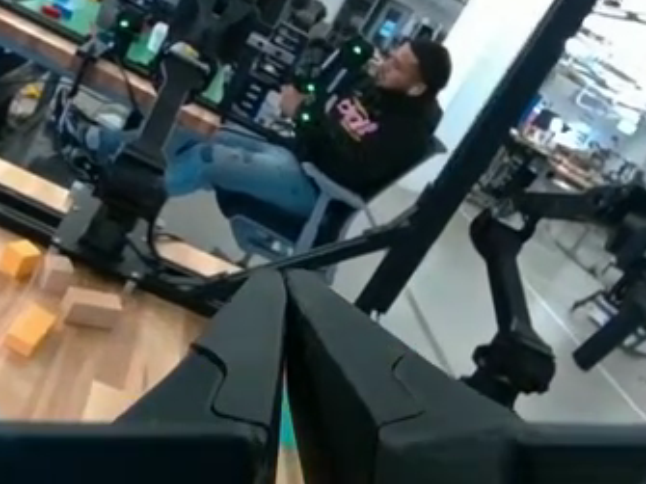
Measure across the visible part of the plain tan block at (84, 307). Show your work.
Physical span ≈ 6.6 cm
Edges: (62, 304), (121, 312)
Apparent span = sqrt((121 - 62)^2 + (312 - 304)^2) = 60 px
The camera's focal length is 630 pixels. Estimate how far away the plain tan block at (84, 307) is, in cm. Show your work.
Distance = focal length * physical span / apparent span = 630 * 6.6 / 60 = 69.3 cm
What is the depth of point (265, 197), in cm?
219.5
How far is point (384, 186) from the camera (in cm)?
202.5
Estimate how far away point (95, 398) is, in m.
0.62
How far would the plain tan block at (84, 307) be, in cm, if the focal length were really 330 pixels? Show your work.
Distance = focal length * physical span / apparent span = 330 * 6.6 / 60 = 36.3 cm
